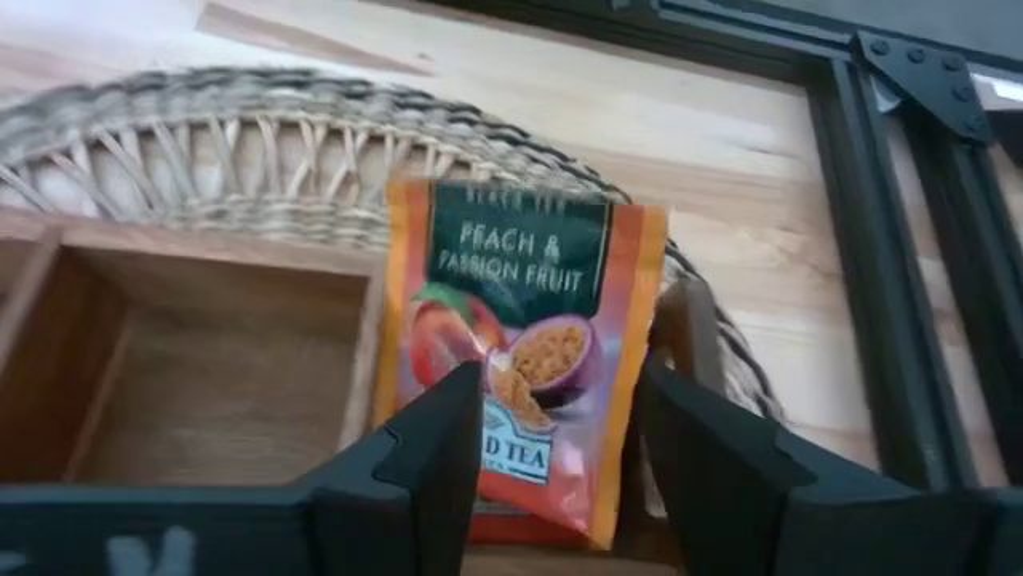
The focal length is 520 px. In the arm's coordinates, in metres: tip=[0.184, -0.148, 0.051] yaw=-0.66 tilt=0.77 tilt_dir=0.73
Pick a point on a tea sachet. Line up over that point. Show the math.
Tea sachet: at (520, 360)
Where the gripper would land: (549, 390)
Error right in the picture ~ -0.007 m
Error up in the picture ~ 0.007 m
Picture right, in the arm's axes = (cos(yaw), sin(yaw)) = (cos(-0.66), sin(-0.66)) = (0.790, -0.613)
Picture up, in the arm's axes = (-sin(yaw), cos(yaw)) = (0.613, 0.790)
Move = error right * picture right + error up * picture up = -0.007 * (0.790, -0.613) + 0.007 * (0.613, 0.790) = (-0.001, 0.010) m
Target = tip + move = (0.184, -0.148) + (-0.001, 0.010) = (0.183, -0.138) m
Distance to move = sqrt((-0.001)**2 + 0.010**2) = 0.010 m
Lined up before moving (within 0.02 m)? 0.010 < 0.02, so yes
